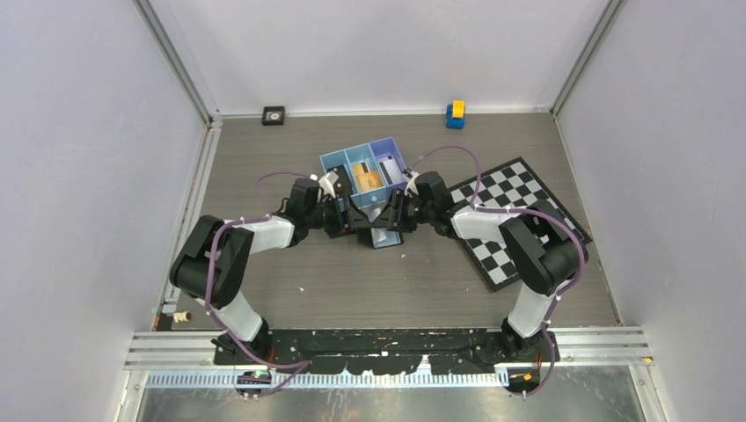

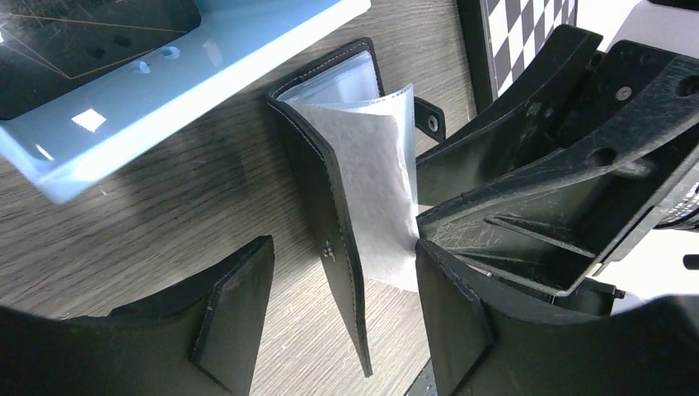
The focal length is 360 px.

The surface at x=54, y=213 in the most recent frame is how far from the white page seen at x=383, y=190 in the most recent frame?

about 4.2 inches

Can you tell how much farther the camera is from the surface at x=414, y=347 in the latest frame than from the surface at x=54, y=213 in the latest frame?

about 9.3 inches

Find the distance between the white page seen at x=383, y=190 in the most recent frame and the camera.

about 5.3 inches

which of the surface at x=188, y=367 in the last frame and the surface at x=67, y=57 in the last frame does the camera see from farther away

the surface at x=67, y=57 in the last frame

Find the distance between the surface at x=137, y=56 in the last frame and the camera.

about 4.4 inches

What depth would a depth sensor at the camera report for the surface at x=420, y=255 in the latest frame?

about 5.3 inches

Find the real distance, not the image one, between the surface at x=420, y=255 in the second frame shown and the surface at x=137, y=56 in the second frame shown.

about 4.6 inches

